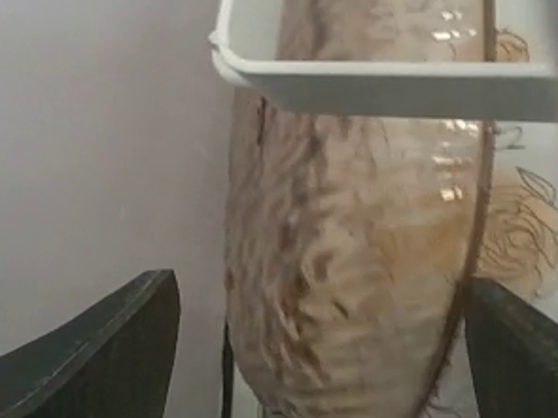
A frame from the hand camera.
the spot at (150, 150) z-depth (centimeters) = 18.6
viewer distance to the spot at (144, 263) (centimeters) = 18.3
the spot at (190, 356) depth (centimeters) = 19.5
measured depth of the spot at (140, 182) (centimeters) = 18.3
